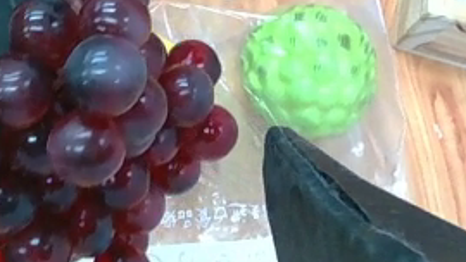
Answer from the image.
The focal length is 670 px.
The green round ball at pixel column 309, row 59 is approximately 3 inches in width.
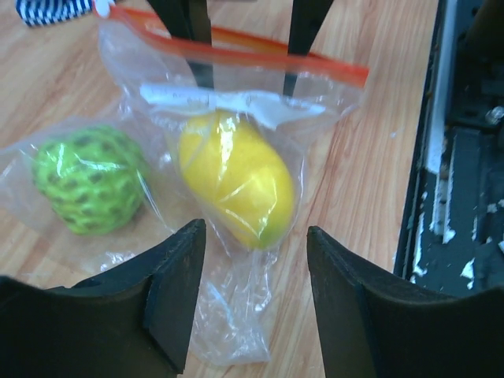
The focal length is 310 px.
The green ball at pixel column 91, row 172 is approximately 3 inches in width.
